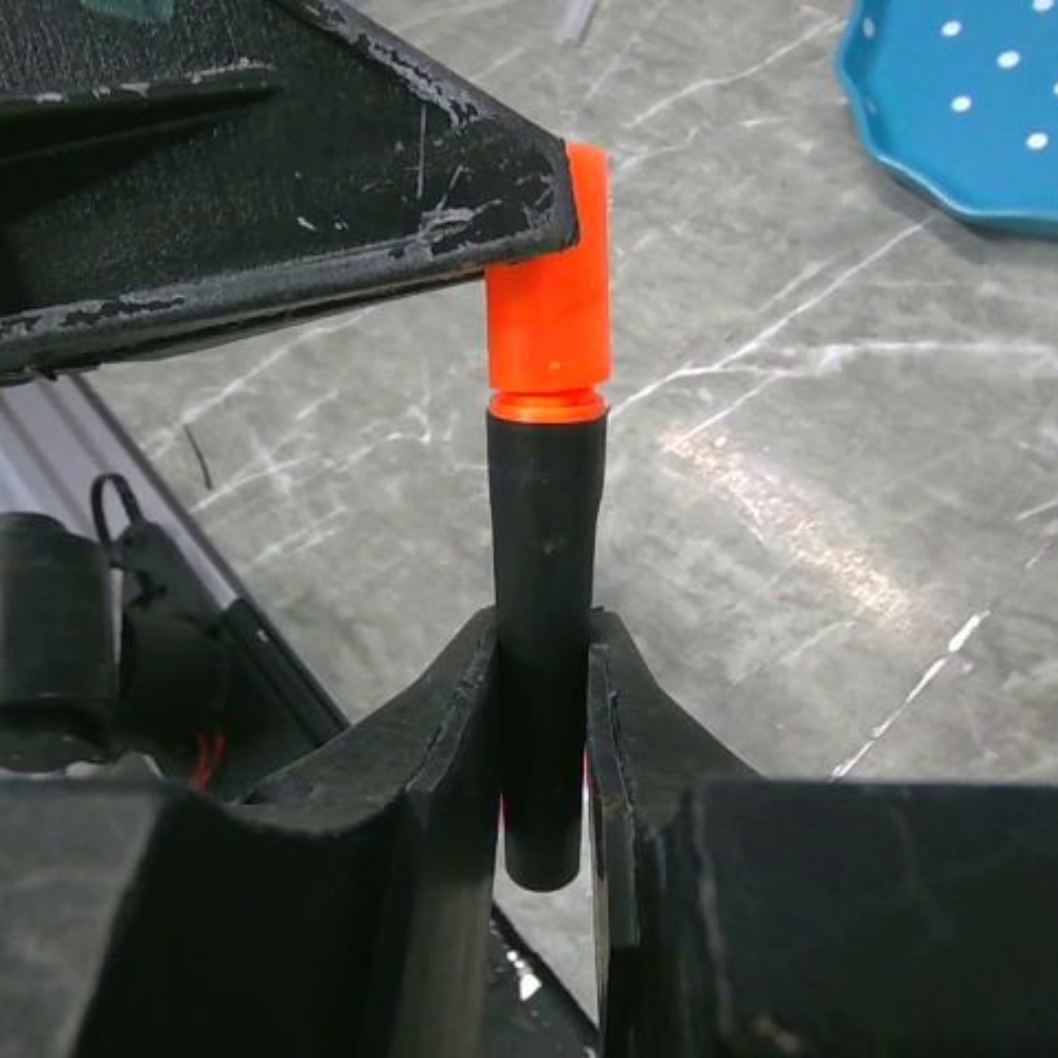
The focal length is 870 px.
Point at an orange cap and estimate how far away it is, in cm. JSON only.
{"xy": [547, 303], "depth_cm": 10.7}
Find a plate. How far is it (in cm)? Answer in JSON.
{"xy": [1037, 115], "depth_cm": 35.5}
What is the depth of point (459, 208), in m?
0.097
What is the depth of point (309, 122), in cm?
9.5
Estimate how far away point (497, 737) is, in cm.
11.8
